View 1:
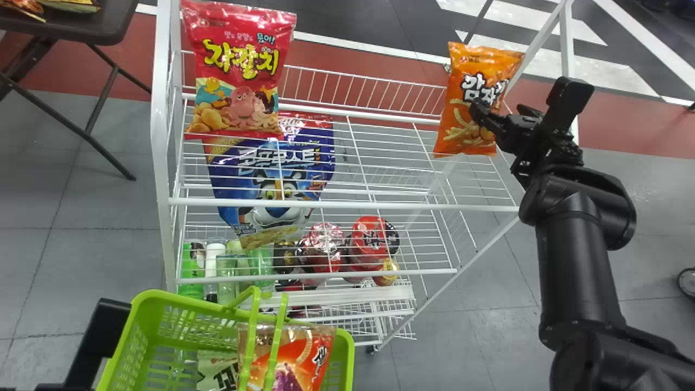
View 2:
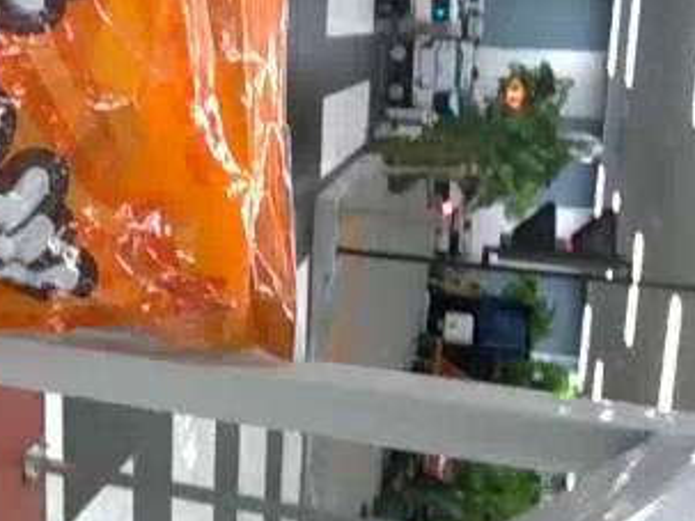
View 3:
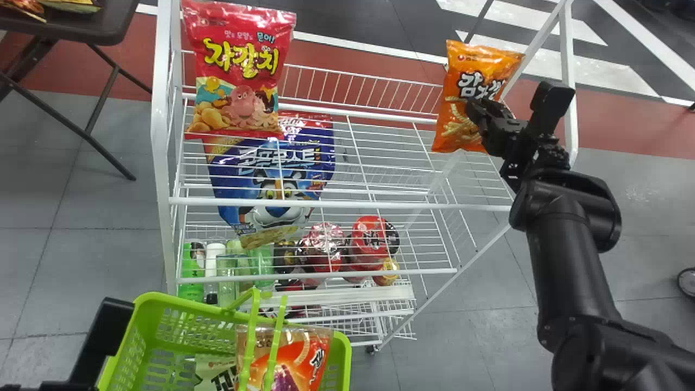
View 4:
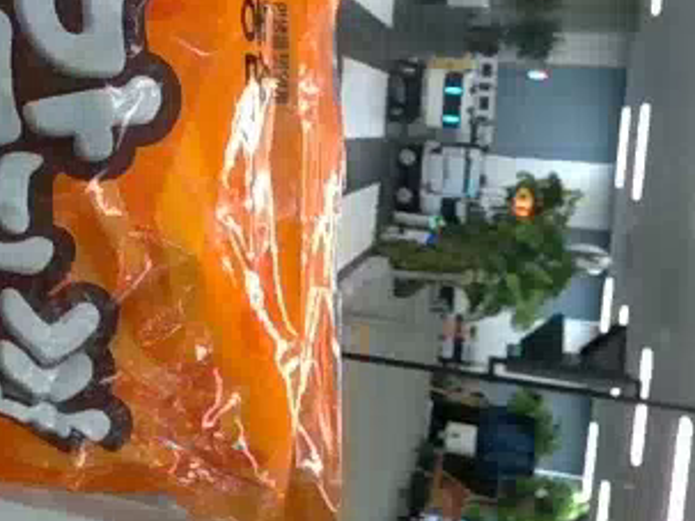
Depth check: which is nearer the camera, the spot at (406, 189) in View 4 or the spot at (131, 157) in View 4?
The spot at (131, 157) in View 4, it seems.
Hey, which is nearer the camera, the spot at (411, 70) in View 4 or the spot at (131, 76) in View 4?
The spot at (131, 76) in View 4 is in front.
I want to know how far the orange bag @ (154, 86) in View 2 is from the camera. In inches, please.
8.1 inches from the camera.
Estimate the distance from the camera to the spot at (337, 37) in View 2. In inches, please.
239.2 inches from the camera.
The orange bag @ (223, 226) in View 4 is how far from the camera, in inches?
Maybe 7.7 inches.
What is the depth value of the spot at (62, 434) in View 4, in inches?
About 7.8 inches from the camera.
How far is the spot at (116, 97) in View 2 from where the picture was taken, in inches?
Roughly 7.9 inches.
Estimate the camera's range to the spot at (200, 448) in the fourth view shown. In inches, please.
Roughly 8.2 inches.
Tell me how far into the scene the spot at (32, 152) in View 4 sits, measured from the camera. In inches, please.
Somewhere near 6.9 inches.
